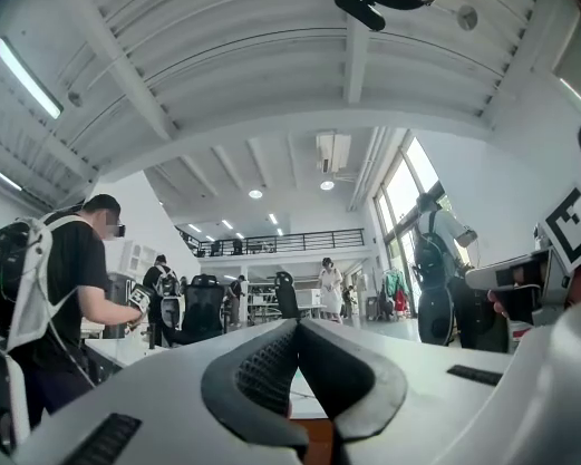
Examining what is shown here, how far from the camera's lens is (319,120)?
148.6 cm

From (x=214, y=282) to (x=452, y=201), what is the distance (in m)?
4.075

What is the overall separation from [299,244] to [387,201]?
13.205 ft

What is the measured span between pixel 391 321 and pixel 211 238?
854.3 centimetres

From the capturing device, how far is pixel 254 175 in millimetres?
7510

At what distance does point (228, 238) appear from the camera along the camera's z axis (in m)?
8.352

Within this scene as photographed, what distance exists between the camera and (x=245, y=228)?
26.782 ft

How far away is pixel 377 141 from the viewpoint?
4406 mm

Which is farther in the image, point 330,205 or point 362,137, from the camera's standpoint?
point 330,205

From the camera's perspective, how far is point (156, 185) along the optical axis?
6.610 meters

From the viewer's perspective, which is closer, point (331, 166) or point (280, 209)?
point (331, 166)

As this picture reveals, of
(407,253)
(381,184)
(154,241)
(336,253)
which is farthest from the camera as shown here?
(336,253)

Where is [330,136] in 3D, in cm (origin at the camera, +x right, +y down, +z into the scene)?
(122.9, -300.2, 482.0)

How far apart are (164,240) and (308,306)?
4099 millimetres

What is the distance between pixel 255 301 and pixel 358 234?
5217mm

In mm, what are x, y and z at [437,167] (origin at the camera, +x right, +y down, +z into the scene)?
(2816, -1275, 2523)

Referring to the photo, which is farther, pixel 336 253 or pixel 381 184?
pixel 336 253

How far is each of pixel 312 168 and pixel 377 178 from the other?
8.856ft

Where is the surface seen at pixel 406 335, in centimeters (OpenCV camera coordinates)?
(235.9, 209.5, 270.6)

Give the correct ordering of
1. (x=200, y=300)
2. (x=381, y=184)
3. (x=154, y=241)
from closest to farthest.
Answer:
(x=200, y=300) → (x=154, y=241) → (x=381, y=184)

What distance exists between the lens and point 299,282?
8.214 metres

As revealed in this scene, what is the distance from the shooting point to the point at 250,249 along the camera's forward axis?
25.737 feet

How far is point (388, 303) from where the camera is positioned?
4.655 metres
